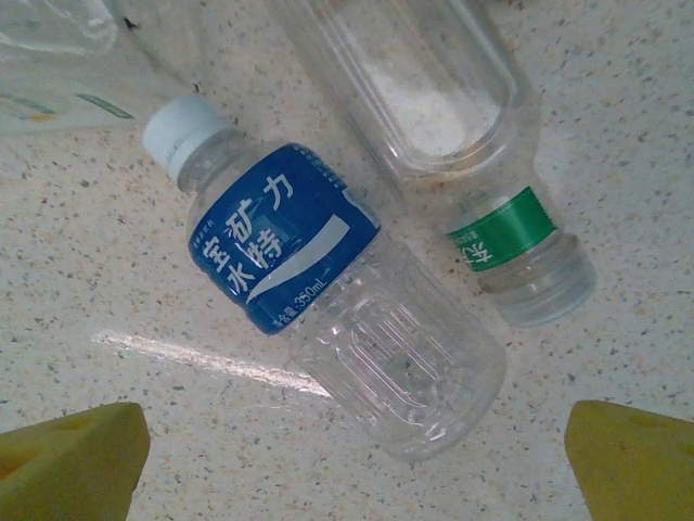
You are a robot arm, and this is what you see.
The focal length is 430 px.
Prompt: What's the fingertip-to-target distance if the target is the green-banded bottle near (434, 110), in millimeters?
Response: 99 mm.

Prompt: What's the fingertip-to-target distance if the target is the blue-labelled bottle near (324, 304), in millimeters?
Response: 57 mm.

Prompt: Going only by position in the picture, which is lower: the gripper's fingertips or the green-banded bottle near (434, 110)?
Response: The gripper's fingertips.

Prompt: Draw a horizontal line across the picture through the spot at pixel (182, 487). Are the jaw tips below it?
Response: No.

